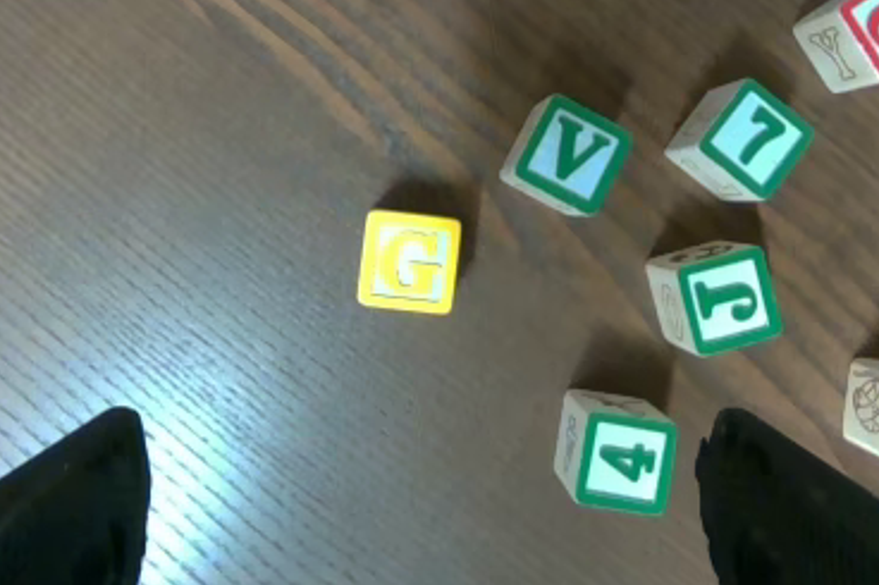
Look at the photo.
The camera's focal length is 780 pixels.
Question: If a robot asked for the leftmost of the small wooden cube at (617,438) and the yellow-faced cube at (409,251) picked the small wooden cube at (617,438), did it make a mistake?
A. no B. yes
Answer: B

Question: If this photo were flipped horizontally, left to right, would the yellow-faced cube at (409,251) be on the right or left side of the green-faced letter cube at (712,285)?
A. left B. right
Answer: B

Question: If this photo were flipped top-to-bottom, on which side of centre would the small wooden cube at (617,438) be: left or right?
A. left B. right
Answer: B

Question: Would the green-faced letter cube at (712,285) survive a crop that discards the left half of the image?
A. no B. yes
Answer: B

